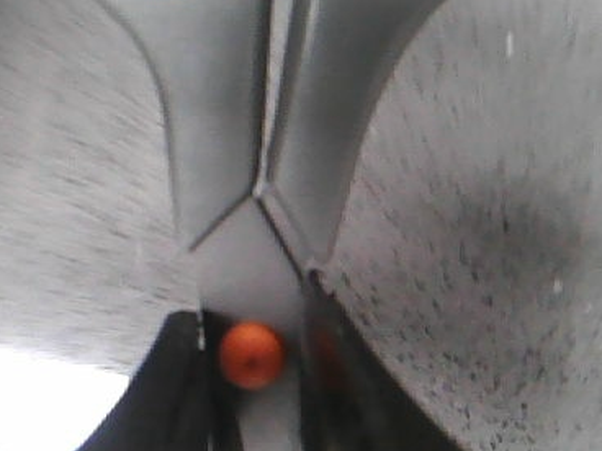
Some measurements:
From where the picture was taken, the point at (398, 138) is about 28.5 centimeters away.
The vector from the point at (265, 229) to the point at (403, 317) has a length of 19.1 centimeters.
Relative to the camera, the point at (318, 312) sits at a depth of 10.8 centimeters.
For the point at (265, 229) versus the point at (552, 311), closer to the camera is the point at (265, 229).
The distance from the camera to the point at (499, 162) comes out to 29.0 centimeters.
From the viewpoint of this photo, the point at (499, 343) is 28.9 centimeters away.
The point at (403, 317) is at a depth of 28.5 centimeters.
